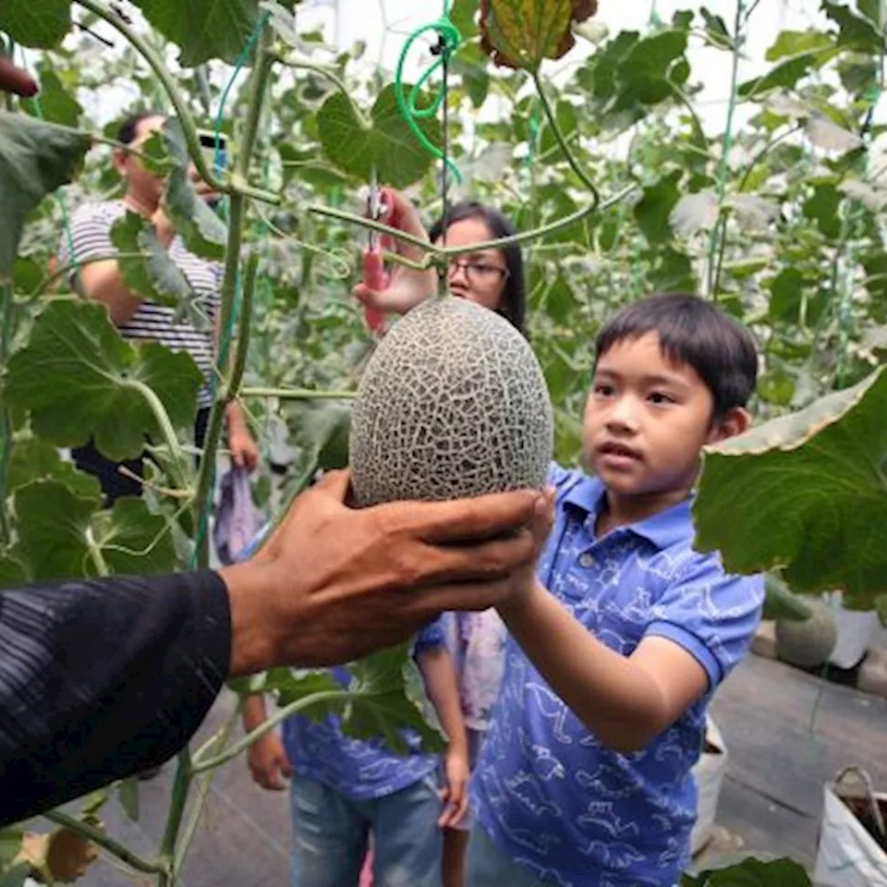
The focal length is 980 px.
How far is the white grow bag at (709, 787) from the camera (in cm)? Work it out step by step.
Opposite edges: (720, 730), (691, 859)
Real size ≈ 29.6 cm
Size in the image = √((720 − 691)² + (859 − 730)²) = 132 px
Distance from the camera = focal length × real size / size in the image = 980 × 29.6 / 132 = 219.8 cm
